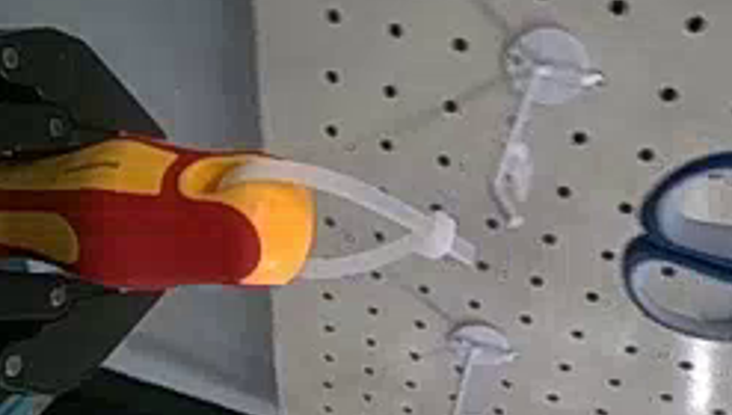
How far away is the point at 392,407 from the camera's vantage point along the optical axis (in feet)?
1.421

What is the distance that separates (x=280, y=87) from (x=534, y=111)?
0.402 feet

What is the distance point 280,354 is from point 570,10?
0.984ft

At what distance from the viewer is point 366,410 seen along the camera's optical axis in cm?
44.6

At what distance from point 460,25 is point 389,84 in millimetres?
44

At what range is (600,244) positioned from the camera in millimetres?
298

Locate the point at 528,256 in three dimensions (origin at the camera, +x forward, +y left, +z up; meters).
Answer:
(0.317, -0.082, -0.025)

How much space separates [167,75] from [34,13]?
0.089 m

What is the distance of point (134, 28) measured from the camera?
376 mm

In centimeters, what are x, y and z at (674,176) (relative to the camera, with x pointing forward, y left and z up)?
(17.7, -8.8, 0.9)

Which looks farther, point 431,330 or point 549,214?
point 431,330

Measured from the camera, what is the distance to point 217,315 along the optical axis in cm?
51.1

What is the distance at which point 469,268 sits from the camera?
1.103 feet

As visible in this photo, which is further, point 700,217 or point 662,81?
point 662,81

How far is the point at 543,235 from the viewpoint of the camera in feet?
1.010

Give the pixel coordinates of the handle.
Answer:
(93, 206)

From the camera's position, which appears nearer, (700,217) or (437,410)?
(700,217)

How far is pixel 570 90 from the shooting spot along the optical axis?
0.847ft
